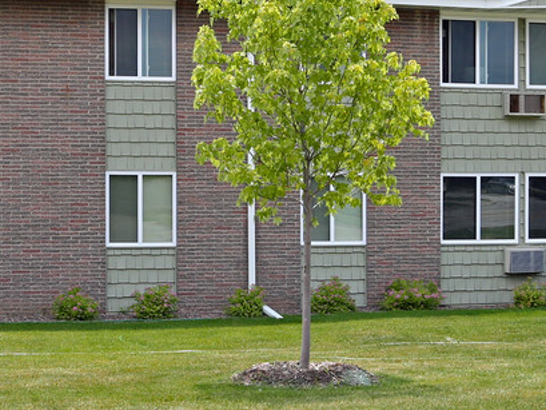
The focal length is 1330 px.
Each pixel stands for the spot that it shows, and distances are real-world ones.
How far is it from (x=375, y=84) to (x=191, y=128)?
9.05m

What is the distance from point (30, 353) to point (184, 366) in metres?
2.55

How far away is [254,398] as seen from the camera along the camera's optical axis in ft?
37.1

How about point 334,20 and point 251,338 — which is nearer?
point 334,20

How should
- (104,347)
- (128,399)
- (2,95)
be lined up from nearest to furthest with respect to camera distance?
(128,399) < (104,347) < (2,95)

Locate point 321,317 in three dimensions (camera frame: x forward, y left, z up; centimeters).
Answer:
(2055, -74, -172)

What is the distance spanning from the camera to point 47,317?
20.5 m

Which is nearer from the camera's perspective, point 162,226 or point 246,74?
point 246,74

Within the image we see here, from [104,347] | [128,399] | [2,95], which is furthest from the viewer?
[2,95]

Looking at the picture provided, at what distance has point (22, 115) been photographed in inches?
800

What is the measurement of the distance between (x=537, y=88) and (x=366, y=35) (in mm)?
10625

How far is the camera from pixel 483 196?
2220cm

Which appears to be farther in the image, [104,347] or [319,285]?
[319,285]

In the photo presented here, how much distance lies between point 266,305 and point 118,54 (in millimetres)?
4617

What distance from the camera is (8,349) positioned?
52.7 ft

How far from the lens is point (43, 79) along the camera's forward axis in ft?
66.9

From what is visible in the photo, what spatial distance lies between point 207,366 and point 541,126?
10.5 meters

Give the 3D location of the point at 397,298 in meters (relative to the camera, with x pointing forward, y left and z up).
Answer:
(21.57, -2.01, -1.50)

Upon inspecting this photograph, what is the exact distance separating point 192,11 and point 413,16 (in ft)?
12.0

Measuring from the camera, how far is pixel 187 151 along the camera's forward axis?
2103cm

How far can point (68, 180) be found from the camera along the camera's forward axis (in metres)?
20.5

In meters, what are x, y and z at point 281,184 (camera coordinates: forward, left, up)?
(12.79, -0.08, 0.20)

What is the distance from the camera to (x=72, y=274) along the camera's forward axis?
20.6 metres
